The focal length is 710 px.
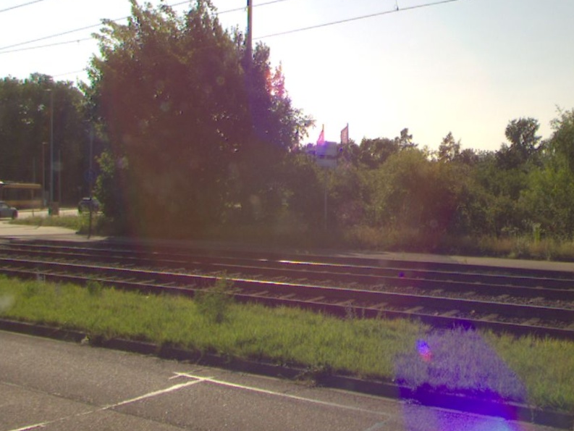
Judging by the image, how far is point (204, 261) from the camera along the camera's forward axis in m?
20.1

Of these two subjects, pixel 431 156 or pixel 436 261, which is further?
pixel 431 156

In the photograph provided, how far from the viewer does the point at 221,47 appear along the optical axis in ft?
100

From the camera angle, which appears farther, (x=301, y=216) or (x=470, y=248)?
(x=301, y=216)

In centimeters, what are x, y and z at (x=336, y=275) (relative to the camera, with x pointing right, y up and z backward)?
(108, -122, -1504)

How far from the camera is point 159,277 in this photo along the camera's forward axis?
51.8 feet

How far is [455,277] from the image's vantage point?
14.8 m

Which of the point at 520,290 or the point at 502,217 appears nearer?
the point at 520,290

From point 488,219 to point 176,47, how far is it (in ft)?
51.2

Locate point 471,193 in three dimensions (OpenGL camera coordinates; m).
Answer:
(6.68, 0.79, -25.18)

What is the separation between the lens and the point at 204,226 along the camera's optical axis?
3262cm

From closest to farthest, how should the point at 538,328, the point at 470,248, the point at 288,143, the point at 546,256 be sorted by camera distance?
1. the point at 538,328
2. the point at 546,256
3. the point at 470,248
4. the point at 288,143

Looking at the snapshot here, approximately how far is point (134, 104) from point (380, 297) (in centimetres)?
2282

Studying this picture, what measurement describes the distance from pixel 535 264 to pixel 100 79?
22155 millimetres

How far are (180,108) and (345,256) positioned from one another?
1293cm

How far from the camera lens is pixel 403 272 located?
15.7 m

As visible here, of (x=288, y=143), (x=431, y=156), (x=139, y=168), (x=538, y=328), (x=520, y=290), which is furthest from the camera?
(x=139, y=168)

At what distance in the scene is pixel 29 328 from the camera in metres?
9.11

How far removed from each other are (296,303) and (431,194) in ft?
46.7

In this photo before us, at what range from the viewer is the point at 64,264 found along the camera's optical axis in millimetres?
18379

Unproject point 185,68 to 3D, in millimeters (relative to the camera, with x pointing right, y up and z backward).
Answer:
(-4188, 5893, -30103)

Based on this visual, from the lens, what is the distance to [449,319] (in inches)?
367

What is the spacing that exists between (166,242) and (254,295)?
1542 cm
